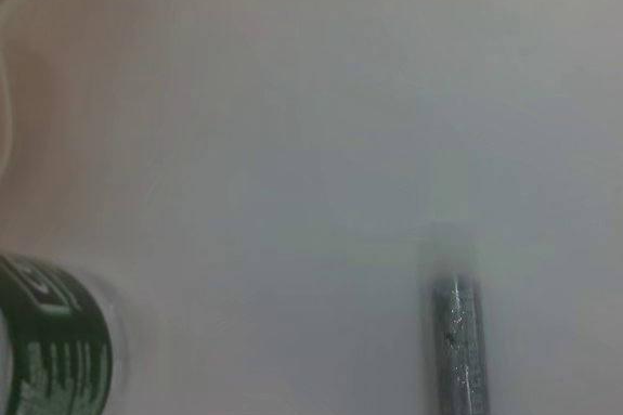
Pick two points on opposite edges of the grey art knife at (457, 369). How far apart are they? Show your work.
Physical size ≈ 1.5 cm
Edges: (436, 371), (486, 367)
Size in the image = √((486 - 436)² + (371 - 367)²) = 50 px
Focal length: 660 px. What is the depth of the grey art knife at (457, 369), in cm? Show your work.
Depth = focal length · physical size / size in the image = 660 · 1.5 / 50 = 19.8 cm
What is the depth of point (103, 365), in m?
0.173
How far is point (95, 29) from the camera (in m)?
0.226
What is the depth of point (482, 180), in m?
0.213
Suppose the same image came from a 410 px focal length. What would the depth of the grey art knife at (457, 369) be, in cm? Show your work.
Depth = focal length · physical size / size in the image = 410 · 1.5 / 50 = 12.3 cm
